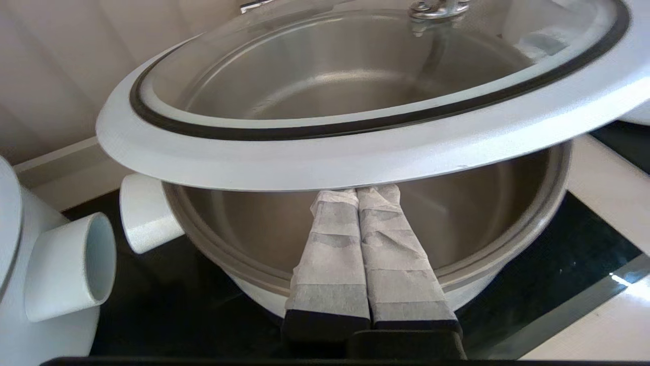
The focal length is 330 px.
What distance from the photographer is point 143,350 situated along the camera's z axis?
10.79 inches

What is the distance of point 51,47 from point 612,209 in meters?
0.595

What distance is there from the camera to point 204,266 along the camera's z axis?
1.048 feet

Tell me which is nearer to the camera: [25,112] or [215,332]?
[215,332]

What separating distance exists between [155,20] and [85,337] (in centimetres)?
29.3

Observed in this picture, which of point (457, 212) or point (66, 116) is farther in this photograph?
point (66, 116)

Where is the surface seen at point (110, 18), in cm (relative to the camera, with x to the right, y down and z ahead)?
(-20.4, -16.2, 31.1)

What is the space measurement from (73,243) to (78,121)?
22.8 centimetres

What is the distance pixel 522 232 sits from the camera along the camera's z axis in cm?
18.9

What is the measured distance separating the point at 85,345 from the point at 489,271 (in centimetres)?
31.2

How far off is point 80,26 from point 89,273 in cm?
24.2

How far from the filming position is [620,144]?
387mm

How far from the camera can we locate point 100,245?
0.842 ft

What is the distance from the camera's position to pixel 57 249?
0.233 meters

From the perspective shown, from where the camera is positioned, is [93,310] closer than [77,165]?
Yes

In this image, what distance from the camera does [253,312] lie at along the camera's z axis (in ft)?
0.951

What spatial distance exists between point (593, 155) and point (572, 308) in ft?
0.660

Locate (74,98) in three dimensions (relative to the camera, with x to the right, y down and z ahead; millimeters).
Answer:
(-282, -102, 369)

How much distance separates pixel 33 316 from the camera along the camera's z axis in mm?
218

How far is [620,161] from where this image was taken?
377mm

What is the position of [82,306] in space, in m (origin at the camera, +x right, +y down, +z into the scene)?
(-0.165, 0.080, 0.223)
